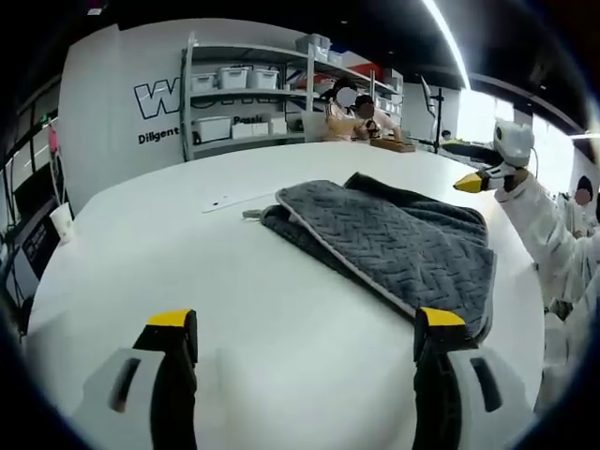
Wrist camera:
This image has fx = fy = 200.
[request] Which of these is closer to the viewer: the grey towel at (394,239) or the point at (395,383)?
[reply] The point at (395,383)
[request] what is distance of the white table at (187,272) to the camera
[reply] Around 202 millimeters
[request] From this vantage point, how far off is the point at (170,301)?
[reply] Around 161 millimeters
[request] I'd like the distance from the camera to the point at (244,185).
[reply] Around 459 millimeters
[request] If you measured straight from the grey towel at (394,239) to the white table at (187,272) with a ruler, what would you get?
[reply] Around 253 millimeters
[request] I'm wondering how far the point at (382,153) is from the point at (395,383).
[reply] Around 1114 millimeters
